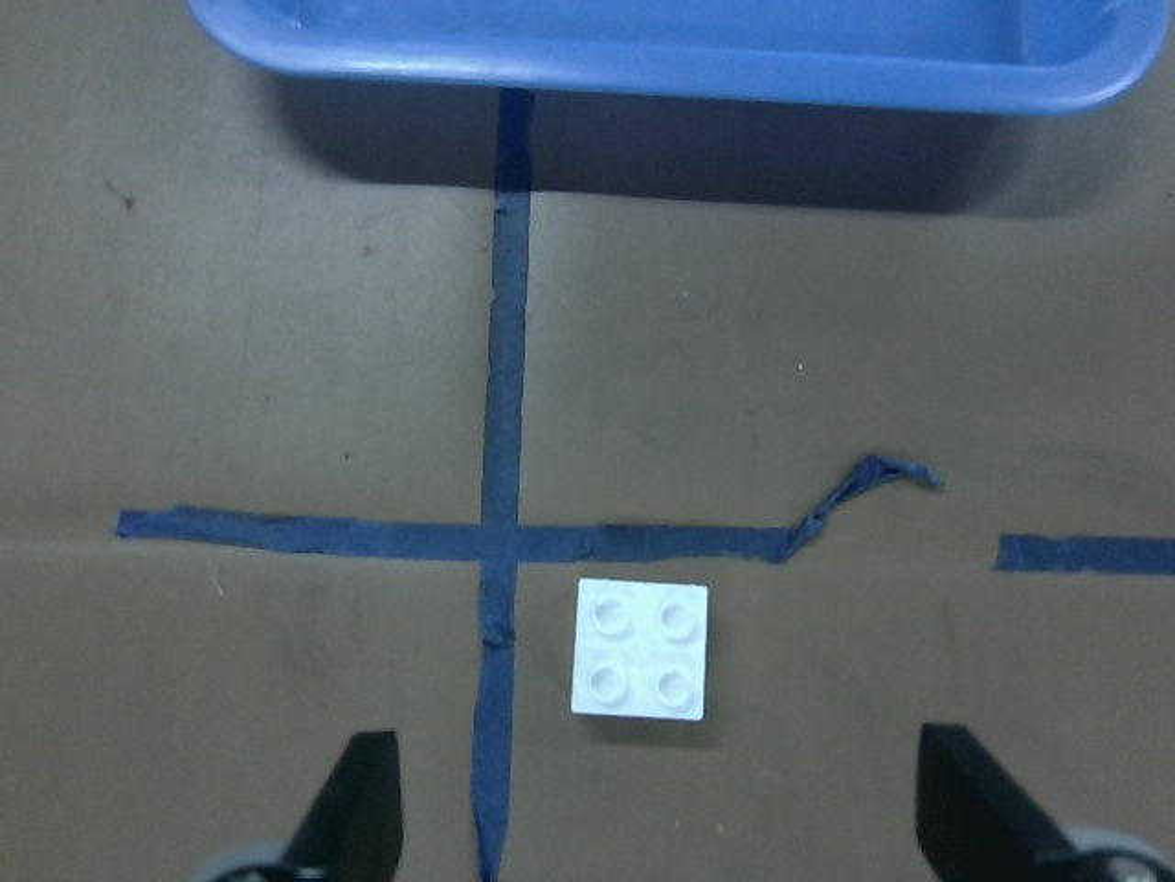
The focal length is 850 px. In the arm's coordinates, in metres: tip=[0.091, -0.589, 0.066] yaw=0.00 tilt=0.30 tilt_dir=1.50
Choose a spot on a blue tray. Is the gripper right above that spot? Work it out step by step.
Blue tray: at (951, 41)
Where the gripper would land: (639, 724)
Gap right in the picture ≈ 0.100 m
Gap up in the picture ≈ 0.192 m
Picture right, in the arm's axes = (cos(yaw), sin(yaw)) = (cos(0.00), sin(0.00)) = (1.000, 0.000)
Picture up, in the arm's axes = (-sin(yaw), cos(yaw)) = (0.000, 1.000)
Move = gap right * picture right + gap up * picture up = 0.100 * (1.000, 0.000) + 0.192 * (0.000, 1.000) = (0.100, 0.192) m
Target = tip + move = (0.091, -0.589) + (0.100, 0.192) = (0.191, -0.397) m
Length of the move = sqrt(0.100^2 + 0.192^2) = 0.216 m
Lined up (within 0.02 m)? 0.216 >= 0.02, so no
